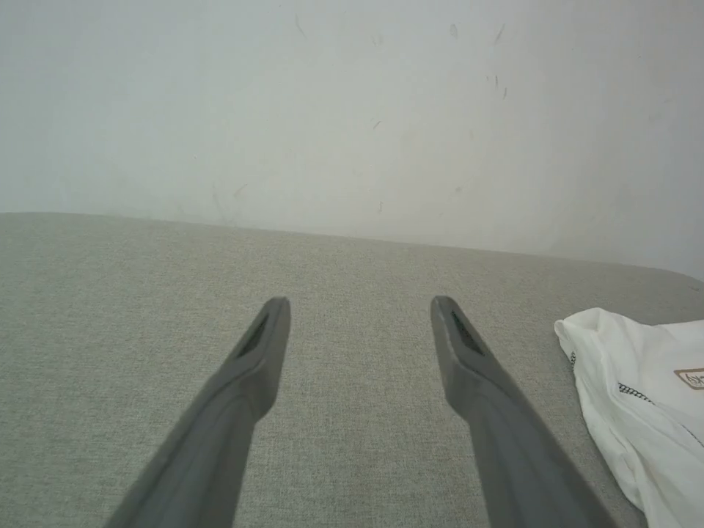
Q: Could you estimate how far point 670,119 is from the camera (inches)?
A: Roughly 21.0 in from the viewpoint.
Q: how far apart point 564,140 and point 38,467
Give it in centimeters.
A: Estimated: 68.8 cm.
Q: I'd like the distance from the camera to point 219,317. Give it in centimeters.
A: Roughly 29.3 cm from the viewpoint.
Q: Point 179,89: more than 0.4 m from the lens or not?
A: yes
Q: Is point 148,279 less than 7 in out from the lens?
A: no
